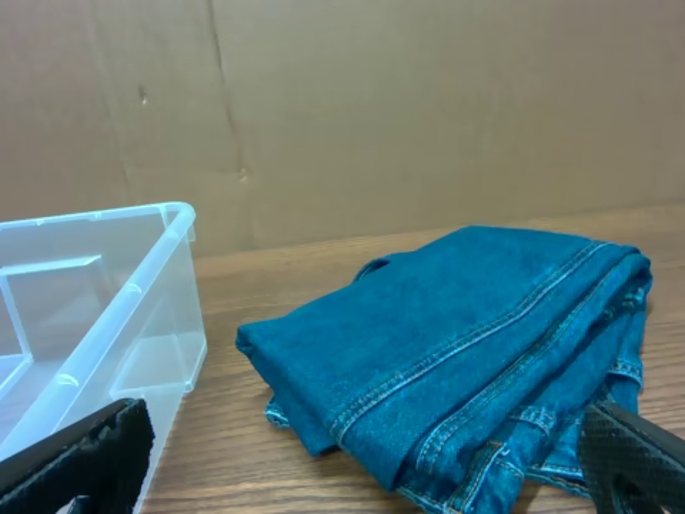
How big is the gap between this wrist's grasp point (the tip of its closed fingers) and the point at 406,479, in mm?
195

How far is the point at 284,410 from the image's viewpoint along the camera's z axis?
315mm

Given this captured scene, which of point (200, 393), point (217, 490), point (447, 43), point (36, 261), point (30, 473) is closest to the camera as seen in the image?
point (30, 473)

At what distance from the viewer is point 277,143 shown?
597 millimetres

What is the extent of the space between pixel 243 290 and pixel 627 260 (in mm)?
396

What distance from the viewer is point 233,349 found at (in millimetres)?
444

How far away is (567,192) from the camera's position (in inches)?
24.67

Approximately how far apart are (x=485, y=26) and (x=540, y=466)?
492mm

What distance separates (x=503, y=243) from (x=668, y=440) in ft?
1.290

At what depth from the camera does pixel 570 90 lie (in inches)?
22.67

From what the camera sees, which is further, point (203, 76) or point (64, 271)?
point (203, 76)

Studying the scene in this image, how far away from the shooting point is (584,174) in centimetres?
61.8

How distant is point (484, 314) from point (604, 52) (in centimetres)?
42.1

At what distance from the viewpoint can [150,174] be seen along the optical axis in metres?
0.610

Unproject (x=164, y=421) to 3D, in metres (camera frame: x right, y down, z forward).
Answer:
(-0.132, 0.123, 0.350)

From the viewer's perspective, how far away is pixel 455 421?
0.264m

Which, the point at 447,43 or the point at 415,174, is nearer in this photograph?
the point at 447,43

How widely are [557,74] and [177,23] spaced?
46.4 cm

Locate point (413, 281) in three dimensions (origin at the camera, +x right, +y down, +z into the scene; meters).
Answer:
(0.063, 0.022, 0.409)

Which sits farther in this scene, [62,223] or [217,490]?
[62,223]

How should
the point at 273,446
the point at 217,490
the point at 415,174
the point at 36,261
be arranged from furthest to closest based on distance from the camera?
the point at 415,174
the point at 36,261
the point at 273,446
the point at 217,490

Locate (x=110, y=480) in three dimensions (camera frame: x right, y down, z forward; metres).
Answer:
(-0.041, 0.040, 0.084)

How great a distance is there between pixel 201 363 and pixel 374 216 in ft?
1.025

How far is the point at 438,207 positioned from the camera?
63.3 centimetres

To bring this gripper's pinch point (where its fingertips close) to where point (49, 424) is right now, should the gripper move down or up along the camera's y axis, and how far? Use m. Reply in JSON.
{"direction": "down", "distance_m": 0.034}

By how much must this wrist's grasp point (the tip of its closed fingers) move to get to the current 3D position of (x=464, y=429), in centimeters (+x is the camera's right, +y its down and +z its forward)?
(6.5, 6.2, 16.3)

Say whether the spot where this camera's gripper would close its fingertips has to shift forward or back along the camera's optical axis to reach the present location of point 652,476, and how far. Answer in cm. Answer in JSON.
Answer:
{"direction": "back", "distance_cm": 2.5}
